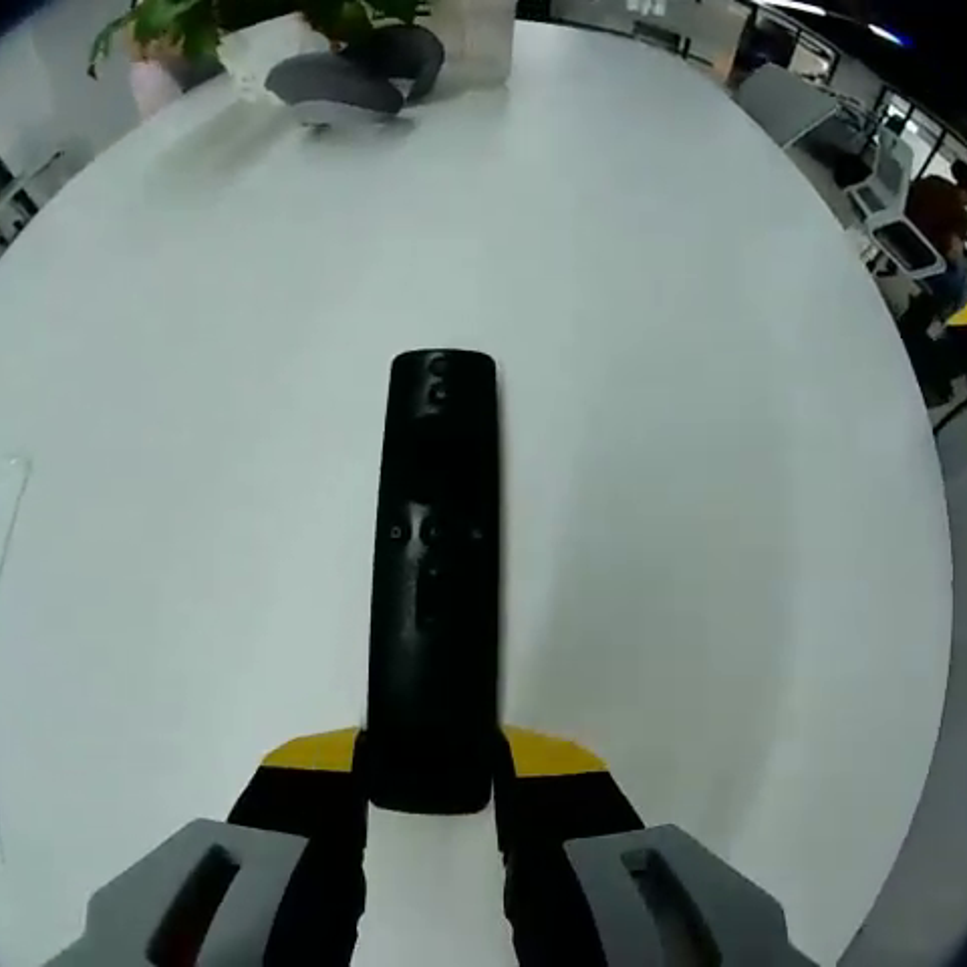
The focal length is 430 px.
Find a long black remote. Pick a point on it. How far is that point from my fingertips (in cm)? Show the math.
Where the fingertips would meet: at (430, 680), depth ≈ 12.4 cm
Long black remote: at (432, 734), depth ≈ 10.5 cm
Ahead = object depth − fingertip depth = 10.5 − 12.4 = -1.9 cm
Right of the fingertips ≈ 0.1 cm
Down from the fingertips ≈ 0.8 cm
Distance = √(ahead² + right² + down²) = √((-1.9)² + 0.1² + 0.8²) = 2.1 cm
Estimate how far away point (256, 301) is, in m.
0.177
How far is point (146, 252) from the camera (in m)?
0.205
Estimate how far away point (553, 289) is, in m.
0.169
